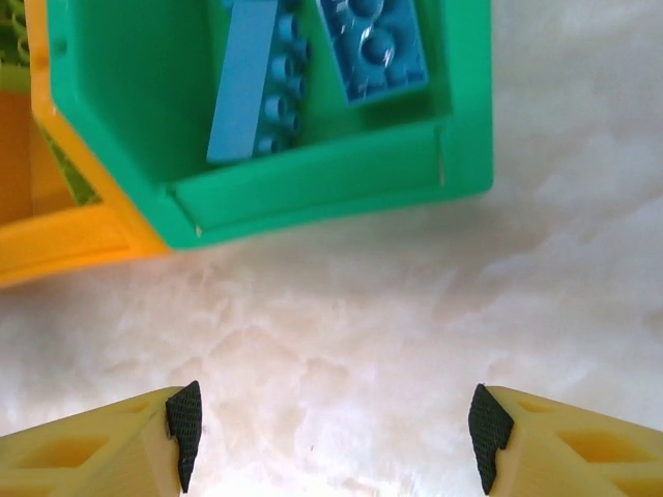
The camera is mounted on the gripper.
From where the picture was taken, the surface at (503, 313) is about 15.1 centimetres away.
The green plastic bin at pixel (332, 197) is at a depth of 13.7 centimetres.
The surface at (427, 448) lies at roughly 15.6 centimetres from the camera.
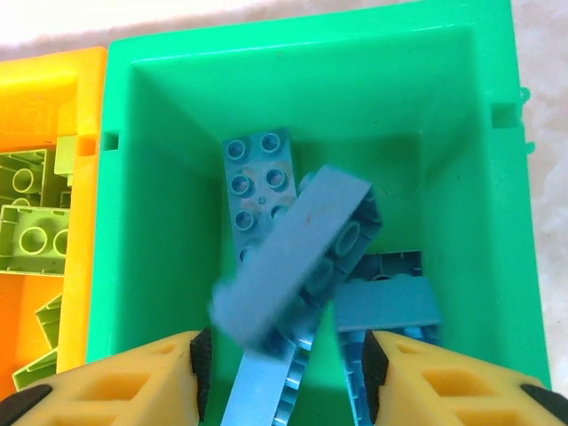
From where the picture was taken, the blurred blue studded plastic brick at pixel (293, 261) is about 11.6 centimetres away.
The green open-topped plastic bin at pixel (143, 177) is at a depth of 11.5 centimetres.
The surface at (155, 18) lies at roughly 20.7 centimetres from the camera.
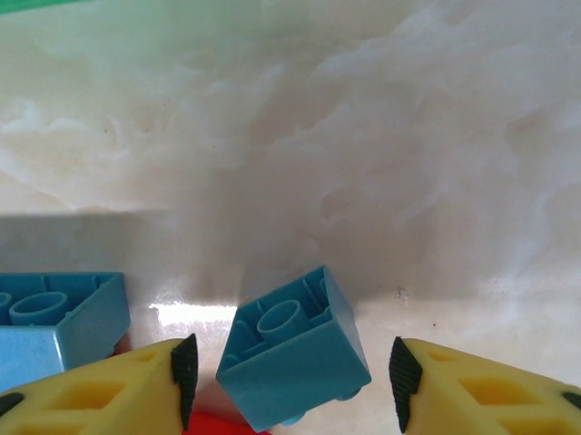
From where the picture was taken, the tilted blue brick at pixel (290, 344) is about 8.2 centimetres away.
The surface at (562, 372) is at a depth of 11.7 centimetres.
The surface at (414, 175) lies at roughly 10.1 centimetres from the camera.
